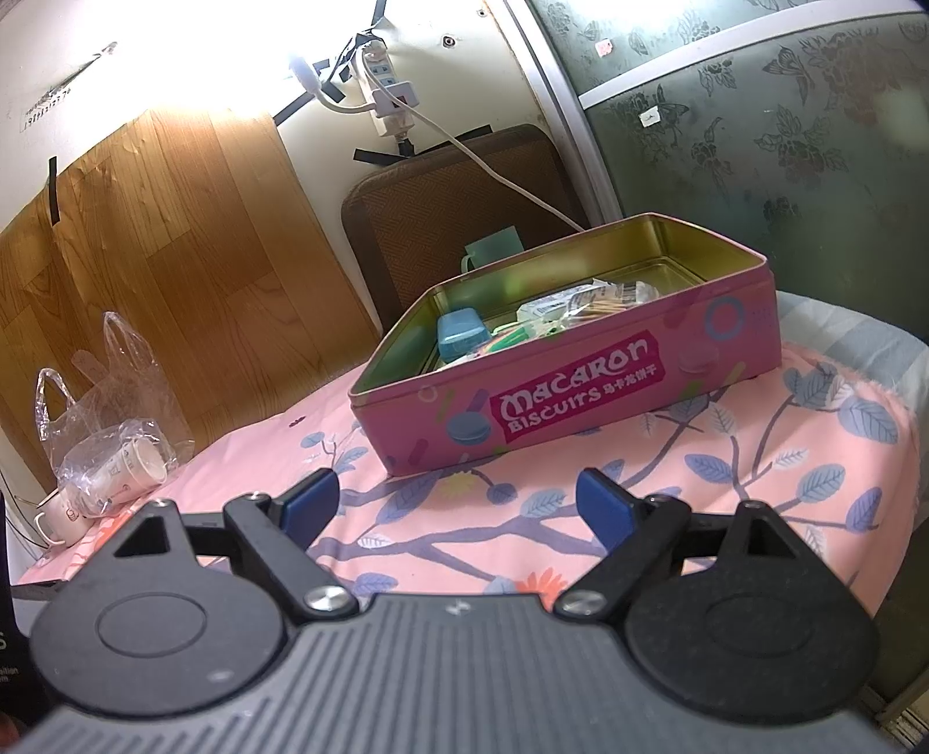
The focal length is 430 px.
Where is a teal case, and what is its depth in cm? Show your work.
Position in the image: (462, 334)
Opposite edges: (437, 343), (483, 322)
Apparent span = sqrt((483 - 437)**2 + (343 - 322)**2) = 51 px
True span ~ 5.0 cm
Depth = focal length * true span / apparent span = 430 * 5.0 / 51 = 42.2 cm
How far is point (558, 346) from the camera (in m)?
0.248
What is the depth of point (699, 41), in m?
0.307
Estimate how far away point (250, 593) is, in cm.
5.3
